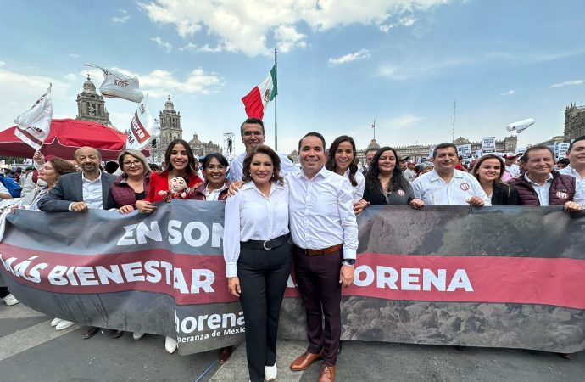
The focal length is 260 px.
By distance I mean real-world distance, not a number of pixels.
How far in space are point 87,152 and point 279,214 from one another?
2.60 metres

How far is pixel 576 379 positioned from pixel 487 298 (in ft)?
2.77

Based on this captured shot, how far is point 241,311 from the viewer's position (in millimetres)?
2566

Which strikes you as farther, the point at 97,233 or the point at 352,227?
the point at 97,233

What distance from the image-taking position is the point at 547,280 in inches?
97.9

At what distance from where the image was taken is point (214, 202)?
2518mm

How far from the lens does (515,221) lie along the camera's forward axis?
2516 mm

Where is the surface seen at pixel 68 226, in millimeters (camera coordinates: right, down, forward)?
(-2513, 394, 2939)

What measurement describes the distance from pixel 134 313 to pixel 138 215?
1.05m

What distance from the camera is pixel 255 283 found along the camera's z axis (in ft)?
6.88

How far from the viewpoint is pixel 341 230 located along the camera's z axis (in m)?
2.22

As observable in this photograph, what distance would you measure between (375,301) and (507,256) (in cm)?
133

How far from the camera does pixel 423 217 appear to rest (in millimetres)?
2615

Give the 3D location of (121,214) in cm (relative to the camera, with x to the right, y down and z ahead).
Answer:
(-180, 25, 276)

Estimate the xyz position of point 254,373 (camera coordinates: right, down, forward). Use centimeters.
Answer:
(-31, 151, 217)

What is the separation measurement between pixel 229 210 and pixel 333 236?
875 millimetres

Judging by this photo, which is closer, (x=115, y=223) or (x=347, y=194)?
(x=347, y=194)

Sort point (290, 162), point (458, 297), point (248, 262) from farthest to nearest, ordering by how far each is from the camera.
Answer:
point (290, 162) → point (458, 297) → point (248, 262)

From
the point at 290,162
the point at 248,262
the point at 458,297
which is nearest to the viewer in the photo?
the point at 248,262

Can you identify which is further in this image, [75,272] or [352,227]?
[75,272]

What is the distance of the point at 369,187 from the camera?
3.06m

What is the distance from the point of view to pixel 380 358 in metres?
2.54

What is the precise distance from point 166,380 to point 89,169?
7.99ft
